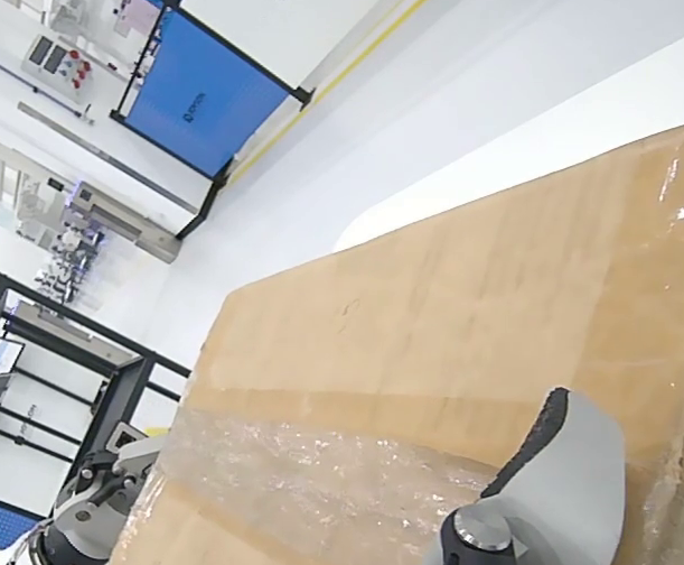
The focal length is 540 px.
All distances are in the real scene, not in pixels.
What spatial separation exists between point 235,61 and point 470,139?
8.244ft

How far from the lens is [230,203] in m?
4.34

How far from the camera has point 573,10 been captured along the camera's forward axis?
1.91 m

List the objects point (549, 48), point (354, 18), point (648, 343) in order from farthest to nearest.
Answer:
point (354, 18) > point (549, 48) > point (648, 343)

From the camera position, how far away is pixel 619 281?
5.51 inches

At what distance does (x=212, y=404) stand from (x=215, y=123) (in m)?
4.53

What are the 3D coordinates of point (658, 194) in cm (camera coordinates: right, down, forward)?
(7.6, -2.0, 14.6)

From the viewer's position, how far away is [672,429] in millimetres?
119

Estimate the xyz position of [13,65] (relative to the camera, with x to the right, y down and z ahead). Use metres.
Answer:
(-2.360, -1.579, 3.791)

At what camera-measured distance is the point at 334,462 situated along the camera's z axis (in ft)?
0.62

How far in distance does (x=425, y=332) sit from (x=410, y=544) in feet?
0.22

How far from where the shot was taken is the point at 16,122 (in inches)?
153.69

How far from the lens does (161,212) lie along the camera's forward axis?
4859mm

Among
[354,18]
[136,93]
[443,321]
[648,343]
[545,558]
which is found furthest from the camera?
[136,93]

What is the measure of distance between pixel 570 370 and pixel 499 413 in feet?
0.07

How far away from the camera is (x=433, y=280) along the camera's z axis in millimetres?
196

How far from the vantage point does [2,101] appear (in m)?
3.80

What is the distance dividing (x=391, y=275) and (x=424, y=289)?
0.94 inches

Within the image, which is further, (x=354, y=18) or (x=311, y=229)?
(x=354, y=18)

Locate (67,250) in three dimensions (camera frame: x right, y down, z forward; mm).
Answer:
(-2662, -316, 4997)

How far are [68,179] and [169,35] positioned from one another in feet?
5.11

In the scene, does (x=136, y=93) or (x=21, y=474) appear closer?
(x=21, y=474)
